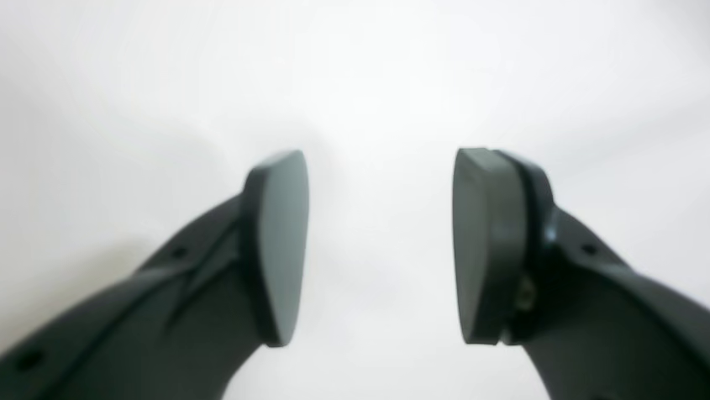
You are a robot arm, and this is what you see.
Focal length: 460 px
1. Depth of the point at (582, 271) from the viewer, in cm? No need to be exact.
roughly 7 cm
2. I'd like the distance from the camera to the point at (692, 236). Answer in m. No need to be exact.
roughly 0.17 m
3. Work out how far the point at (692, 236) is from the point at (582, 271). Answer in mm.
roughly 141 mm
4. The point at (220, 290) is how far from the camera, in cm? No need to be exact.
roughly 8 cm
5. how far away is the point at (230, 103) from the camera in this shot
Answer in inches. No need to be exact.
roughly 9 in
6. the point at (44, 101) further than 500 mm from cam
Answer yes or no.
no
